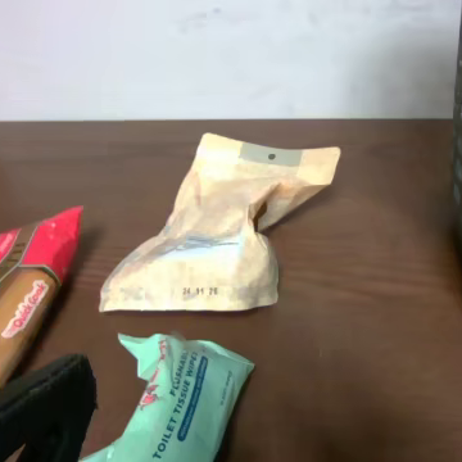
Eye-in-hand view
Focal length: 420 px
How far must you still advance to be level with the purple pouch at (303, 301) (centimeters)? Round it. I can't tell, because I don't see any purple pouch.
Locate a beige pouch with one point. (218, 231)
